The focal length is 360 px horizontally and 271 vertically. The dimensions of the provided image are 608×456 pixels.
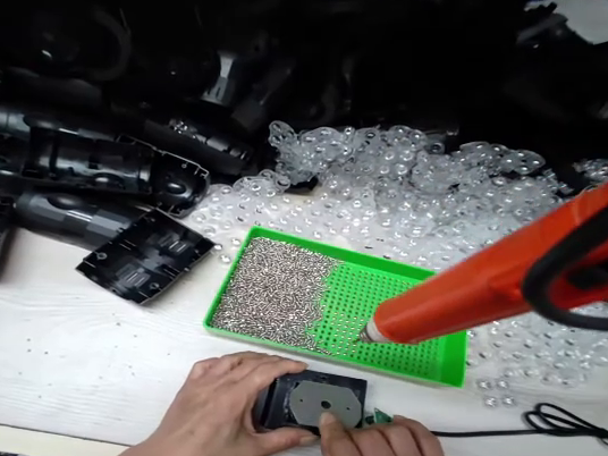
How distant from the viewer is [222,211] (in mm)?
402

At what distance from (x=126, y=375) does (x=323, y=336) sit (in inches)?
7.33

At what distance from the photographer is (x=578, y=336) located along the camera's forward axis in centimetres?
40.4

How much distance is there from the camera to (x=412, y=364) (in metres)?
0.341

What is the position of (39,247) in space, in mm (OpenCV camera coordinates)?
(-268, 26, 349)

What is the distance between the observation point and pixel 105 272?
33.3 cm

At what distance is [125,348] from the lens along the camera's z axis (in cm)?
30.2

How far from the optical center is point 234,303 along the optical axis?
33.1 centimetres

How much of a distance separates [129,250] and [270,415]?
240 millimetres

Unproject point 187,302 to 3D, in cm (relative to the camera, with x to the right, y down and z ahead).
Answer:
(-11.8, 9.8, 34.6)

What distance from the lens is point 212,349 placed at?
32.1 centimetres

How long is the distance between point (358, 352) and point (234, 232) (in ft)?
0.702

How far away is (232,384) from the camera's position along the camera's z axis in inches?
9.99

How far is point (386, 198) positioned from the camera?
1.507 ft

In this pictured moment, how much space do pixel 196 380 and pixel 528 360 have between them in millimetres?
344

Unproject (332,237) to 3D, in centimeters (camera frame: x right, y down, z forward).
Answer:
(3.2, 1.7, 43.1)
